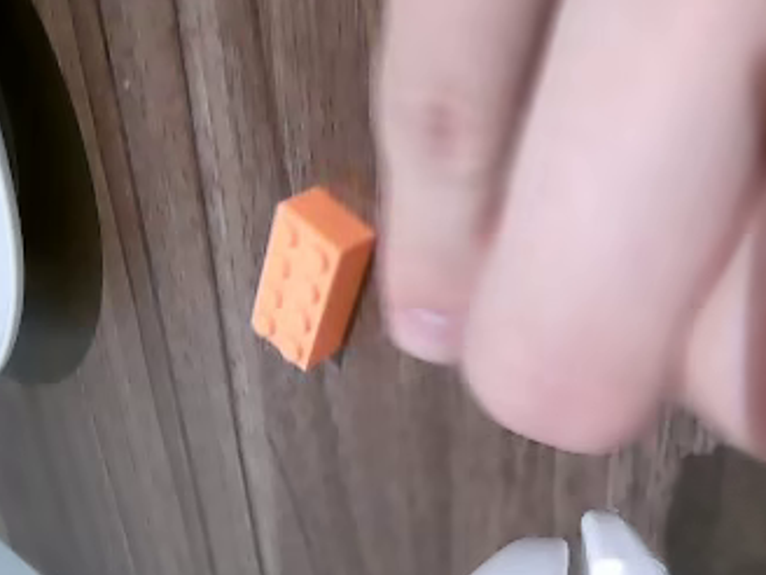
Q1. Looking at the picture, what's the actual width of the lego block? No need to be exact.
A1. Something like 0.02 m.

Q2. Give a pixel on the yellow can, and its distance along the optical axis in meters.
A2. I can't tell, because I don't see any yellow can.

